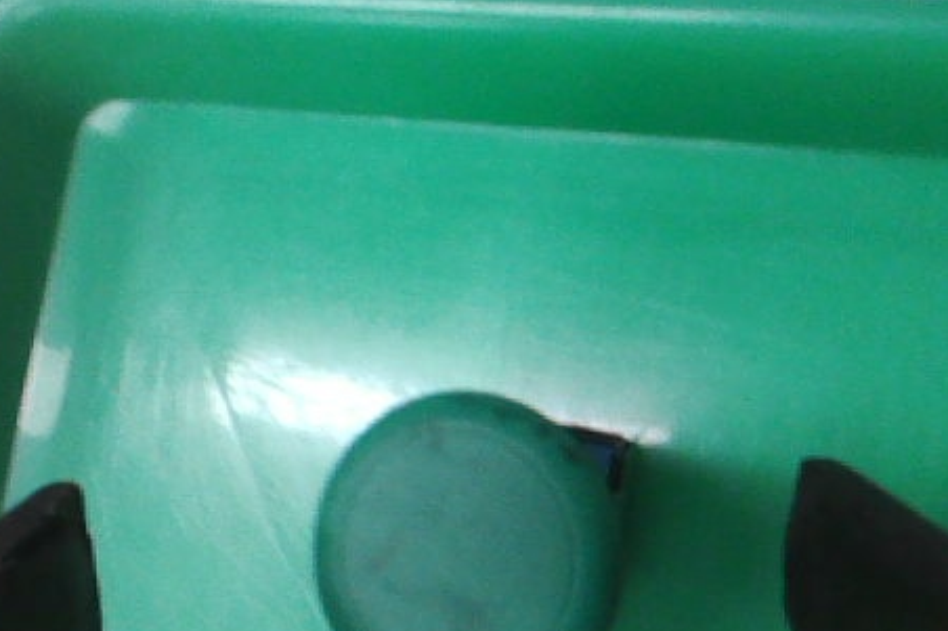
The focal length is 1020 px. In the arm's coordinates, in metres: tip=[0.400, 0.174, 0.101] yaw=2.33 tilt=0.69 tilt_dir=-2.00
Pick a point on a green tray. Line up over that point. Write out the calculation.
Green tray: at (777, 229)
Going straight down, the gripper lands at: (452, 550)
Error right in the picture ≈ 0.042 m
Error up in the picture ≈ 0.056 m
Picture right, in the arm's axes = (cos(yaw), sin(yaw)) = (cos(2.33), sin(2.33)) = (-0.688, 0.725)
Picture up, in the arm's axes = (-sin(yaw), cos(yaw)) = (-0.725, -0.688)
Move = error right × picture right + error up × picture up = 0.042 × (-0.688, 0.725) + 0.056 × (-0.725, -0.688) = (-0.069, -0.008) m
New position = tip + move = (0.400, 0.174) + (-0.069, -0.008) = (0.331, 0.166) m
Length of the move = √((-0.069)² + (-0.008)²) = 0.069 m
Already lined up (within 0.02 m)? 0.069 ≥ 0.02, so no
